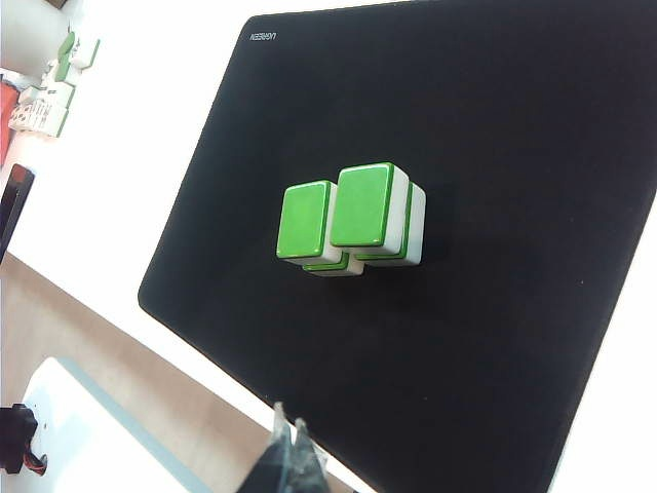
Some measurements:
the point at (41,89) depth: 72.8 centimetres
the point at (445,418) depth (from camera): 23.1 centimetres
Euclidean distance the point at (158,303) to the point at (319,344): 19.0 centimetres
farther object (the point at (319,344) | the point at (494,267)): The point at (319,344)
the point at (377,241) → the point at (41,89) length: 73.0 centimetres
